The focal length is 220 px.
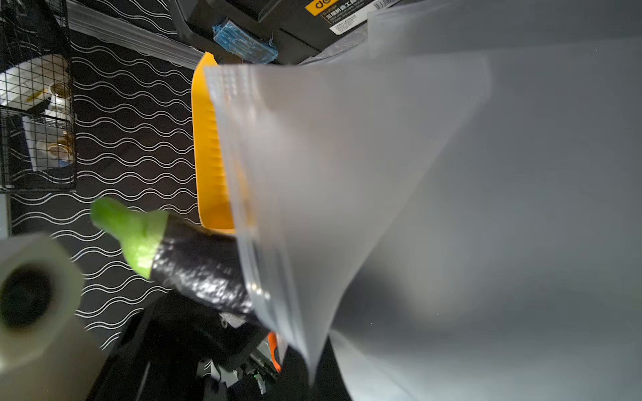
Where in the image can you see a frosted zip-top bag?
[346, 173]

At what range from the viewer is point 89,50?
531 millimetres

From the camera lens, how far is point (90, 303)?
516mm

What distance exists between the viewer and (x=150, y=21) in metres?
0.55

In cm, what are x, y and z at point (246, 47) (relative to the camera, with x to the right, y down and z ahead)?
(-8.4, -17.9, 29.0)

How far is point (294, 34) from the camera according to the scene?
28.7 cm

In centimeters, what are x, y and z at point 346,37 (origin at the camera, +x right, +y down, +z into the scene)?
(4.8, -19.9, 30.1)

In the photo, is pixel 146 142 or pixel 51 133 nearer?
pixel 51 133

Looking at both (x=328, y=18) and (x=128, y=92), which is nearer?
(x=328, y=18)

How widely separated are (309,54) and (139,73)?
0.54 metres

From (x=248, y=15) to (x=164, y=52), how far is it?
55.0 centimetres

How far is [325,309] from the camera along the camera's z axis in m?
0.10

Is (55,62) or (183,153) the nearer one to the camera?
(55,62)

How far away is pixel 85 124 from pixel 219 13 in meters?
0.50

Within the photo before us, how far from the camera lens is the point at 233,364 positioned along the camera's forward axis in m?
0.11

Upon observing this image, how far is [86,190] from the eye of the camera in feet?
1.70

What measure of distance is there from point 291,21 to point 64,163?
45.6 cm

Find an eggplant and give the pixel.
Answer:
[202, 267]

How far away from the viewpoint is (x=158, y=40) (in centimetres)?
60.5
